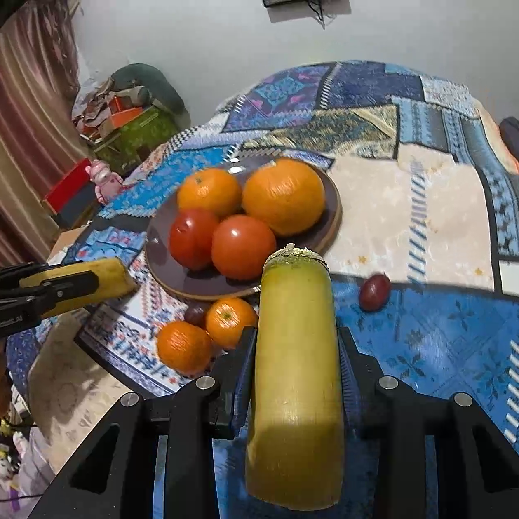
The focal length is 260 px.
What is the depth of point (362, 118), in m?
0.39
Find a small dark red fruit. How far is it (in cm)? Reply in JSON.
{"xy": [375, 291], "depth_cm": 16.2}
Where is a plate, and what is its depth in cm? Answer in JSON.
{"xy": [205, 285], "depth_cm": 19.7}
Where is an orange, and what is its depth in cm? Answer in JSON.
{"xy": [283, 194], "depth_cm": 18.3}
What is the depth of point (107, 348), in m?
0.17
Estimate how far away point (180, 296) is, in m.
0.18
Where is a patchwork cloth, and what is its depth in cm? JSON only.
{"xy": [469, 237], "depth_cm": 16.6}
